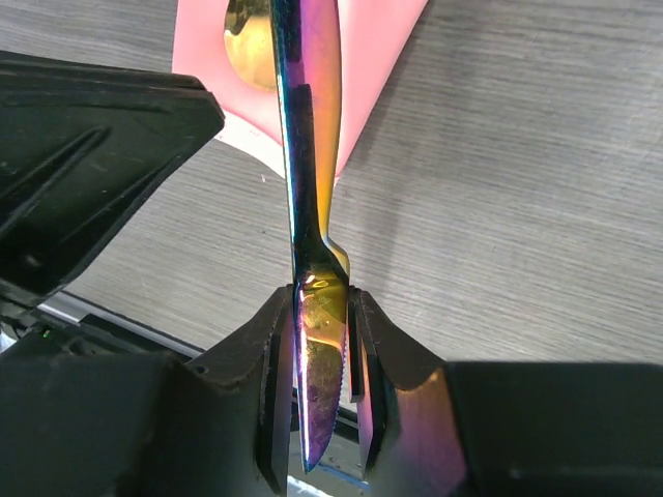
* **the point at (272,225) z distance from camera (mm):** 225
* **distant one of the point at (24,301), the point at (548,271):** point at (548,271)
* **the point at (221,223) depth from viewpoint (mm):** 240
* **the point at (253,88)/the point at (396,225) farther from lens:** point at (396,225)
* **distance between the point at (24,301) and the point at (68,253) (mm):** 18
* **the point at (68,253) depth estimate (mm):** 123
